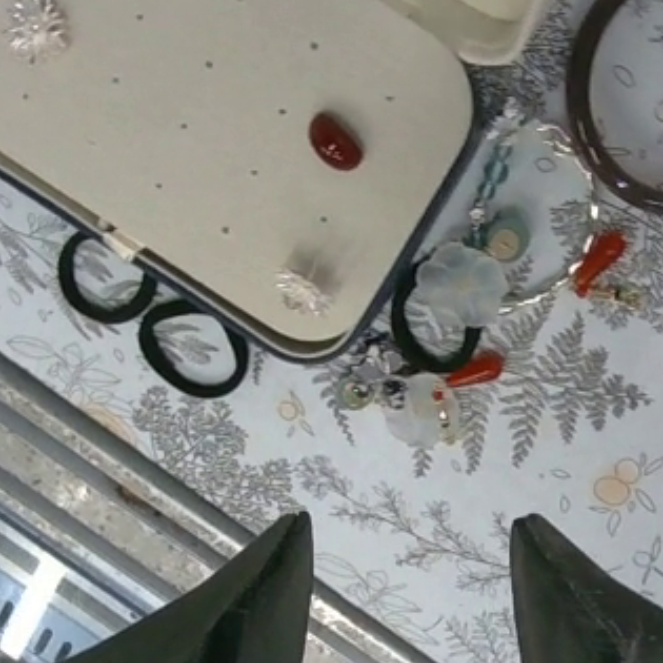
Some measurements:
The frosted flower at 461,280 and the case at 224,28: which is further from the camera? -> frosted flower
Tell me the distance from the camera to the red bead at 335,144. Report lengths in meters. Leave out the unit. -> 0.239
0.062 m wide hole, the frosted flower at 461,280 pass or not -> yes
